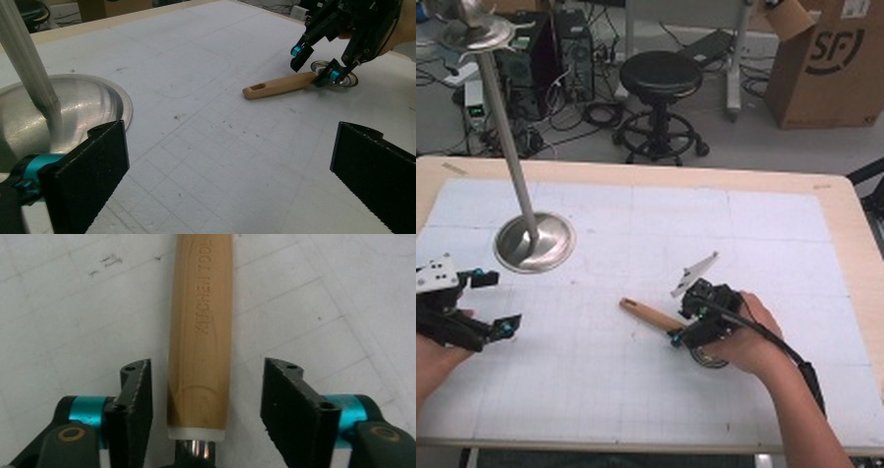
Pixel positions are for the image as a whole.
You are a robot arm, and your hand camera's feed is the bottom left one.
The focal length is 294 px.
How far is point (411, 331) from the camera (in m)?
0.121
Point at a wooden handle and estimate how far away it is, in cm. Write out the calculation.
Location: (202, 311)
Edges: (171, 324), (230, 326)
Apparent span = sqrt((230 - 171)**2 + (326 - 324)**2) = 59 px
Physical span ~ 2.2 cm
Distance = focal length * physical span / apparent span = 294 * 2.2 / 59 = 11.0 cm
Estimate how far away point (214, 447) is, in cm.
10.3
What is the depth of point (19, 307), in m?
0.125
